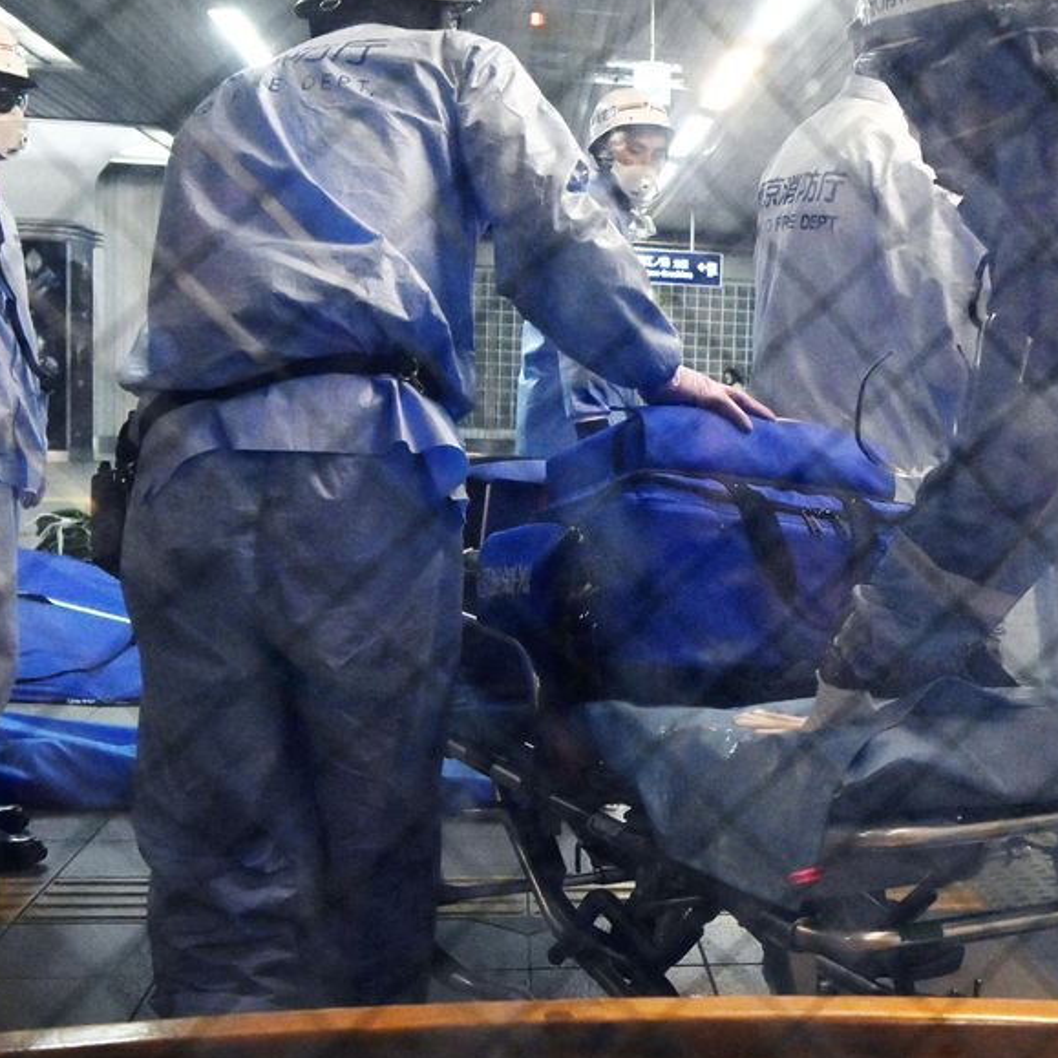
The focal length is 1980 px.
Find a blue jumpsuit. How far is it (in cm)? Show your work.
Position in the image: (335, 490)
Endpoints: (238, 1007), (413, 35)
Apparent span = sqrt((413 - 238)^2 + (1007 - 35)^2) = 988 px
True span ≈ 127.6 cm
Depth = focal length * true span / apparent span = 1980 * 127.6 / 988 = 255.7 cm
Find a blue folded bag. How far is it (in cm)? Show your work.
Position in the image: (691, 556)
Endpoints: (488, 618), (905, 508)
Apparent span = sqrt((905 - 488)^2 + (618 - 508)^2) = 431 px
True span ≈ 53.6 cm
Depth = focal length * true span / apparent span = 1980 * 53.6 / 431 = 246.2 cm
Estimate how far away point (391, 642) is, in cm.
252.7
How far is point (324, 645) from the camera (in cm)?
250.4
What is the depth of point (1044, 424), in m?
2.128
